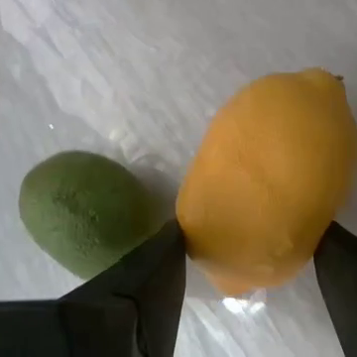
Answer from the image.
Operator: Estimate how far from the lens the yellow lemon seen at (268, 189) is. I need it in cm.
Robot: Roughly 8.3 cm from the viewpoint.
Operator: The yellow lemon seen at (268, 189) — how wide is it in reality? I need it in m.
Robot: 0.044 m wide.
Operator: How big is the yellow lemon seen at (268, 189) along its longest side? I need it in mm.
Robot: Best guess, 73 mm.
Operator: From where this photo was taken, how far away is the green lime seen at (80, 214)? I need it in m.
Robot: I'd estimate 0.106 m.
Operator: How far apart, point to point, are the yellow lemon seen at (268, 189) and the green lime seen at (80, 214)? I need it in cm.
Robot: Straight line: 6.4 cm.
